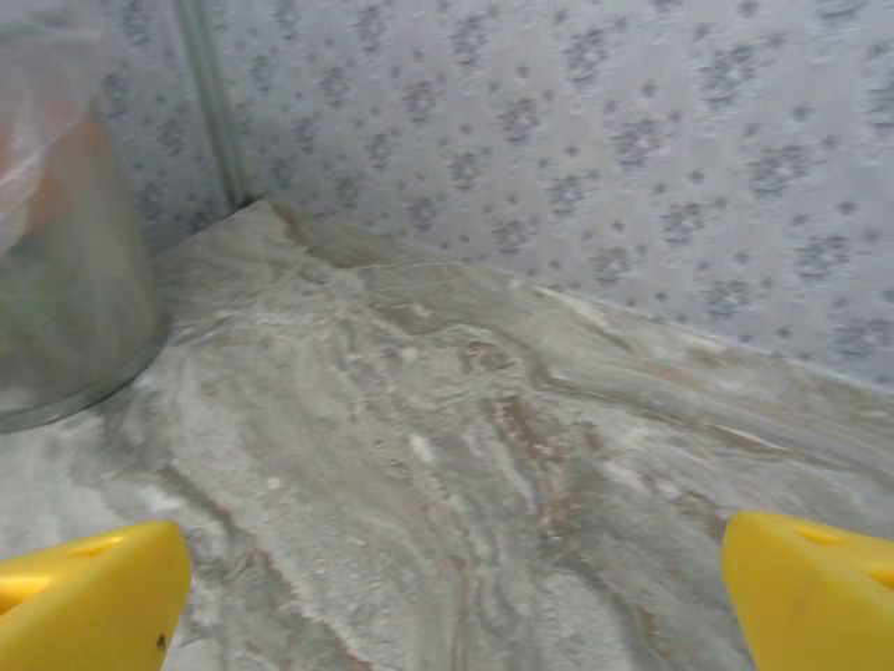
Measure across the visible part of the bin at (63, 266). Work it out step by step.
True size ≈ 29.1 cm
Opposite edges: (83, 28), (83, 407)
Size in pixels = 407 − 28 = 379 px
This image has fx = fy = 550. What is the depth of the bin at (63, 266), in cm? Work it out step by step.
Distance = focal length × true size / size in pixels = 550 × 29.1 / 379 = 42.2 cm
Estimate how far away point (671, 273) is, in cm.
54.0
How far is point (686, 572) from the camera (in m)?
0.351
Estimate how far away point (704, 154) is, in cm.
46.4
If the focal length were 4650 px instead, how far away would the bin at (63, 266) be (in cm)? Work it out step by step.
Distance = focal length × true size / size in pixels = 4650 × 29.1 / 379 = 357.0 cm
